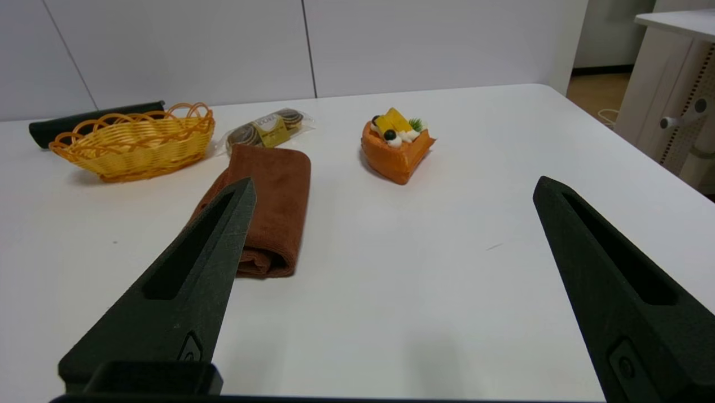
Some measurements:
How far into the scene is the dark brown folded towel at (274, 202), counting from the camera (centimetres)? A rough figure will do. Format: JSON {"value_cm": 32}
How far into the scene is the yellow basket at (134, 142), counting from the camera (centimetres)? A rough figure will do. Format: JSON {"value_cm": 46}
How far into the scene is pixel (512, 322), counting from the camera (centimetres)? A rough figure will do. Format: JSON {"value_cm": 24}
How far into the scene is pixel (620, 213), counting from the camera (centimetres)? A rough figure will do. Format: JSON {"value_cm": 32}
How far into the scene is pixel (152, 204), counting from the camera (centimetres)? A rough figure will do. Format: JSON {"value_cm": 40}
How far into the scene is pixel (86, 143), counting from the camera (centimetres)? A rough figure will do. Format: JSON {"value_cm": 45}
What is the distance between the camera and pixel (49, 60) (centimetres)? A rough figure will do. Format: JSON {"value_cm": 62}
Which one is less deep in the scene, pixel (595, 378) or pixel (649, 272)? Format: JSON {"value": "pixel (649, 272)"}
